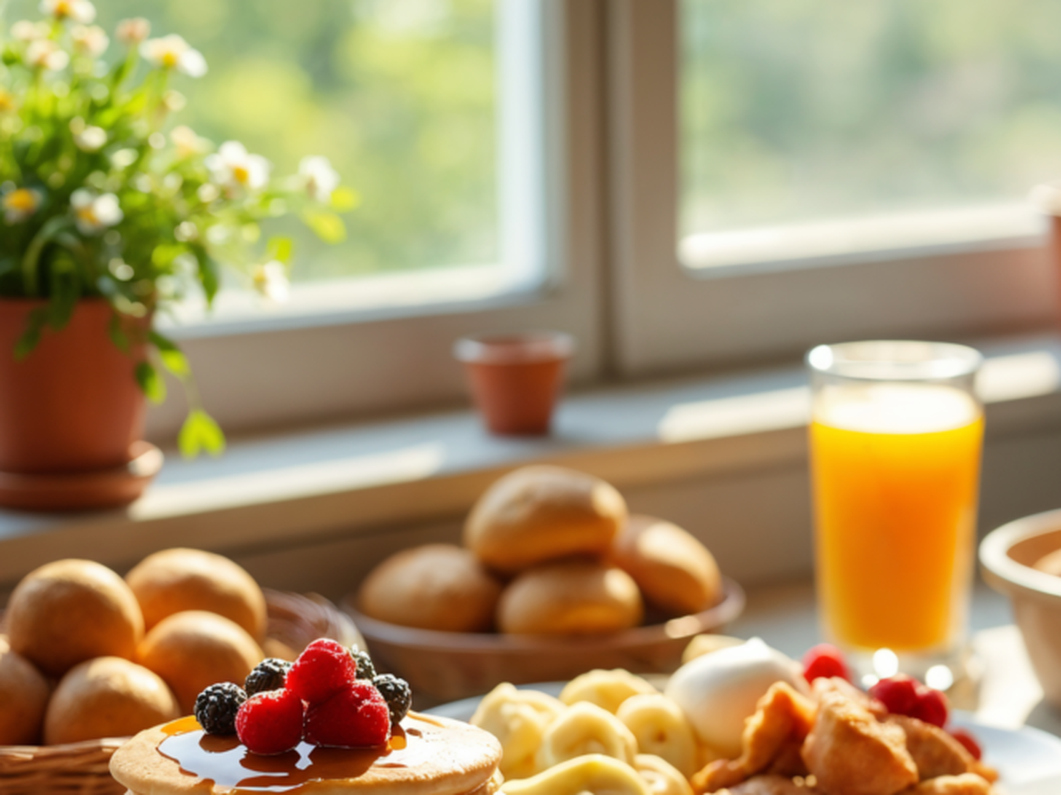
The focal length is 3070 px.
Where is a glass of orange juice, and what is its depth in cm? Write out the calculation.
Pixel: (895, 500)
Edges: (889, 340), (902, 671)
Span in the image = √((902 - 889)² + (671 - 340)²) = 331 px
Real span ≈ 14.3 cm
Distance = focal length · real span / span in the image = 3070 · 14.3 / 331 = 132.6 cm
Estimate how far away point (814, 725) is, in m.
1.13
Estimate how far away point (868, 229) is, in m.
1.74
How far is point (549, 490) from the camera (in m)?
1.32
